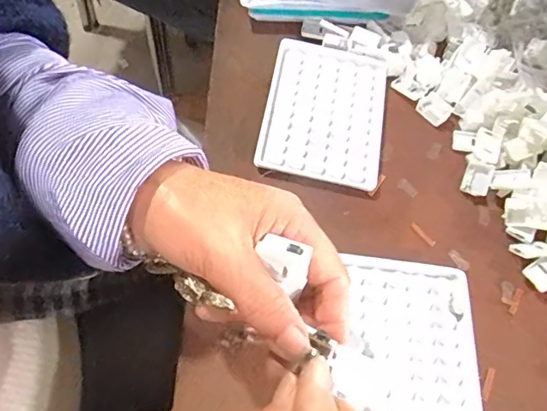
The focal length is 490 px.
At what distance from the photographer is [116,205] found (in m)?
0.237

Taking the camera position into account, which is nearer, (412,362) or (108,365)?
(412,362)

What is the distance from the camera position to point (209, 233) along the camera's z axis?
237mm

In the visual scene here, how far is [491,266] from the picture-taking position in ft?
1.202

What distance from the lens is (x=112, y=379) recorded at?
1.468ft

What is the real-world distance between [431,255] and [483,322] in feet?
0.183

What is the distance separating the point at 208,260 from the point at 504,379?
0.226 m

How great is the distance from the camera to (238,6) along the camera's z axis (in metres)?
0.436

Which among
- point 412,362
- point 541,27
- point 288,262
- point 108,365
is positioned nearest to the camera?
point 288,262

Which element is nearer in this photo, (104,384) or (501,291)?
(501,291)

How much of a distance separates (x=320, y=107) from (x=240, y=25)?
0.116 m

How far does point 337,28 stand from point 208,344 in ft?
0.945

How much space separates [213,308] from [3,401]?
0.155 meters

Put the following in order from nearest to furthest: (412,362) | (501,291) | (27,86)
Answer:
(27,86)
(412,362)
(501,291)

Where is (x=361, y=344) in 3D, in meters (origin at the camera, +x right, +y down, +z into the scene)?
(0.057, 0.090, 0.323)

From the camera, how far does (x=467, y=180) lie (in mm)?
392

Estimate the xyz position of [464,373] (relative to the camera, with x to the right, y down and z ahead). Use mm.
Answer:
(124, 108, 325)

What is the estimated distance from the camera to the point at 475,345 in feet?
1.104

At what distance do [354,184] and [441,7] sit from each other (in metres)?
0.200

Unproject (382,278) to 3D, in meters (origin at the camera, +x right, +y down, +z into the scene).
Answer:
(0.075, 0.050, 0.343)

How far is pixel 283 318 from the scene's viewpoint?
0.233 m

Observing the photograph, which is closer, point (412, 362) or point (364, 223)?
point (412, 362)

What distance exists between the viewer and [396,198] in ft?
1.260
